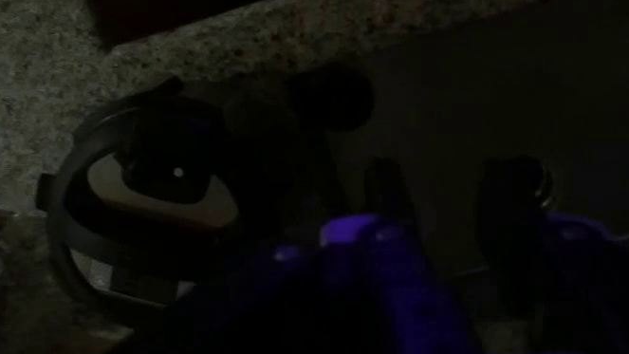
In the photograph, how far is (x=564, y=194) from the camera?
3.255 ft

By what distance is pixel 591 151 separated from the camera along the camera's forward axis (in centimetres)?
96.8

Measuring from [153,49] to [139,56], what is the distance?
0.019 m

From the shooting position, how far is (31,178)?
0.893 metres

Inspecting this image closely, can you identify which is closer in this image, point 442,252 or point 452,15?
point 452,15

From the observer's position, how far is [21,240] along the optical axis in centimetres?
92.5

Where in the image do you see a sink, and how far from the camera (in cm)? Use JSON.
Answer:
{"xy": [562, 94], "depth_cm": 94.8}

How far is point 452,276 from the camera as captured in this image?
1.052m

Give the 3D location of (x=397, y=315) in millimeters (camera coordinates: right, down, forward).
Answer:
(12, 19, 99)

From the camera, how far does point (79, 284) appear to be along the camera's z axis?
26.49 inches

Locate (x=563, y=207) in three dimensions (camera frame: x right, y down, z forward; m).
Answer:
(0.356, 0.043, 0.998)

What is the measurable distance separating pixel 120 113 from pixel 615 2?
65.1cm

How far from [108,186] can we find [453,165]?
1.750 ft

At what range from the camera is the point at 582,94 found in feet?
3.099

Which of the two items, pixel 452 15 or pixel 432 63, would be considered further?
pixel 432 63

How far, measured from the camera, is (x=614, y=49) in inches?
36.23

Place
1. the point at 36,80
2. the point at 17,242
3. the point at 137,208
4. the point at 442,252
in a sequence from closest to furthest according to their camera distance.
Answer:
the point at 137,208 → the point at 36,80 → the point at 17,242 → the point at 442,252

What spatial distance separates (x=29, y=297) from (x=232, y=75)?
0.425 m
